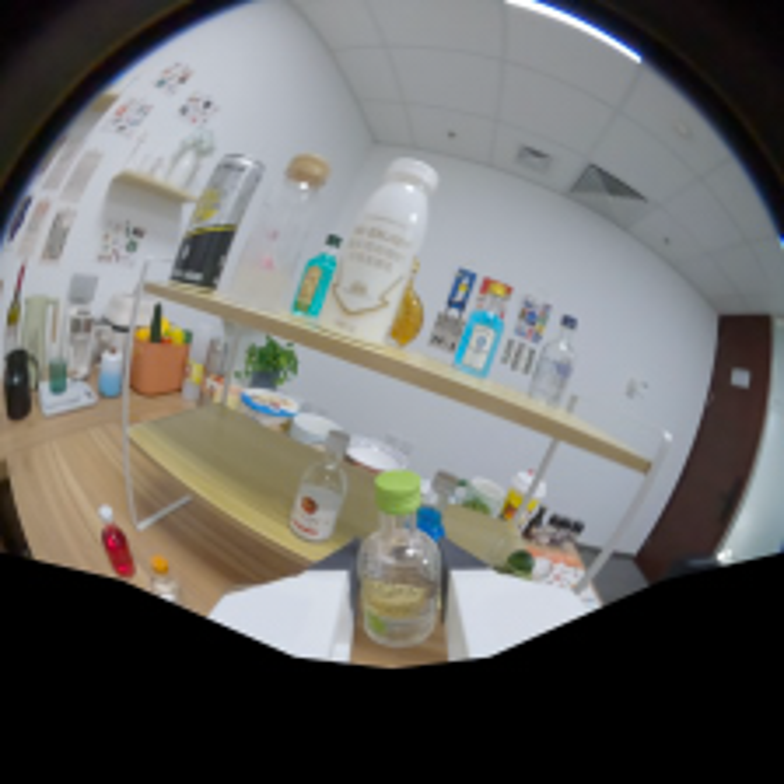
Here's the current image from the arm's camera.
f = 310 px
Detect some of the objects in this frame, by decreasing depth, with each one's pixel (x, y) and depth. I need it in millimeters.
orange utensil holder: [155, 369]; 614 mm
small teal bottle: [320, 271]; 310 mm
clear glass bottle: [407, 320]; 303 mm
small teal bottle: [481, 337]; 280 mm
clear glass bottle: [558, 358]; 270 mm
clear glass bottle: [320, 495]; 221 mm
black beverage can: [201, 257]; 216 mm
clear glass bottle: [264, 274]; 211 mm
white plastic bottle: [372, 274]; 188 mm

